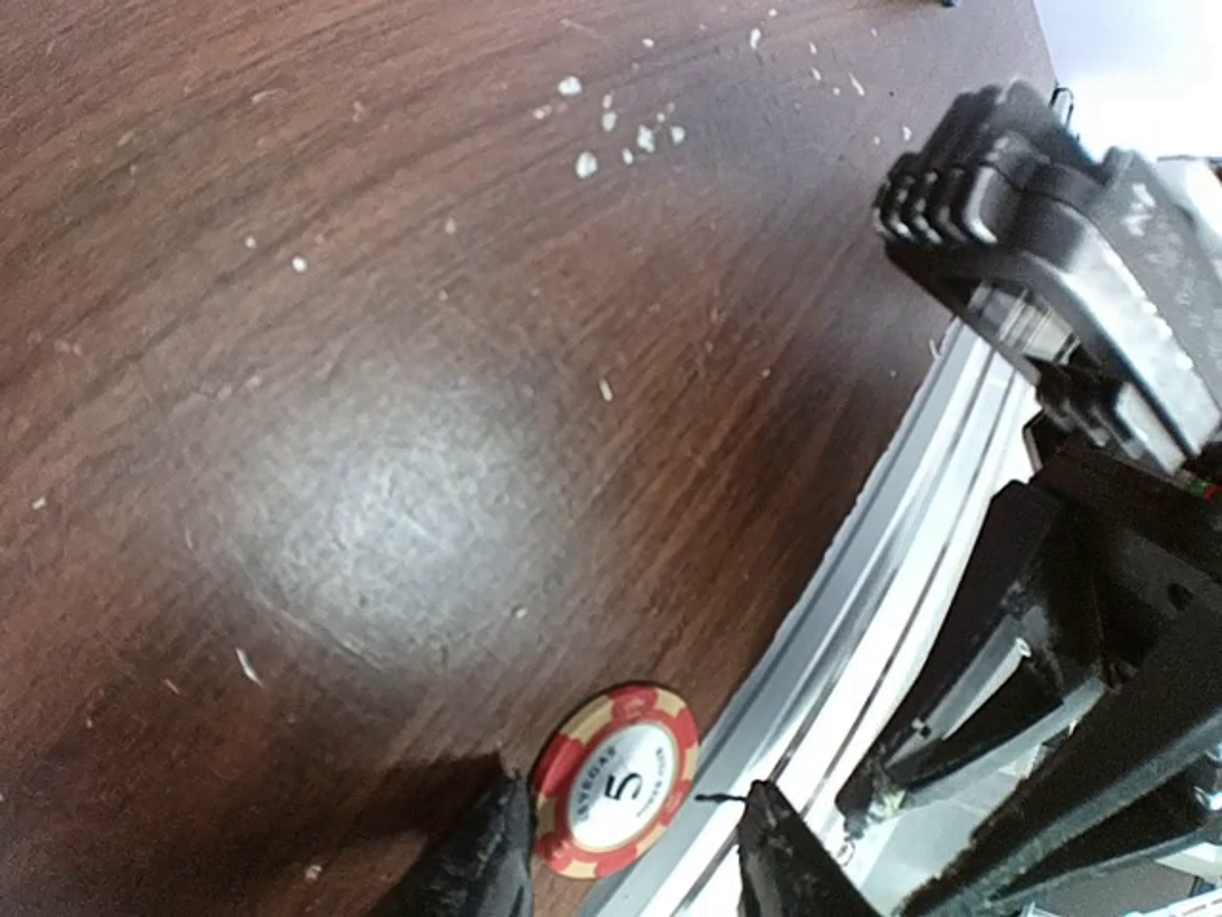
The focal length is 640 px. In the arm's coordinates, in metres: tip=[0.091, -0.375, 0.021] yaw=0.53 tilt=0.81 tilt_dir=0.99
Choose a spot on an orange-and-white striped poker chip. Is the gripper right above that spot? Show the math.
Orange-and-white striped poker chip: at (613, 774)
Going straight down, the gripper lands at: (583, 779)
Offset right in the image ≈ 0.006 m
Offset up in the image ≈ -0.001 m
Image right, in the arm's axes = (cos(yaw), sin(yaw)) = (cos(0.53), sin(0.53)) = (0.863, 0.506)
Image up, in the arm's axes = (-sin(yaw), cos(yaw)) = (-0.506, 0.863)
Move = offset right × image right + offset up × image up = 0.006 × (0.863, 0.506) + (-0.001) × (-0.506, 0.863) = (0.006, 0.002) m
Goal = tip + move = (0.091, -0.375) + (0.006, 0.002) = (0.097, -0.373) m
Length of the move = √(0.006² + 0.002²) = 0.006 m
Lined up (within 0.02 m)? 0.006 < 0.02, so yes
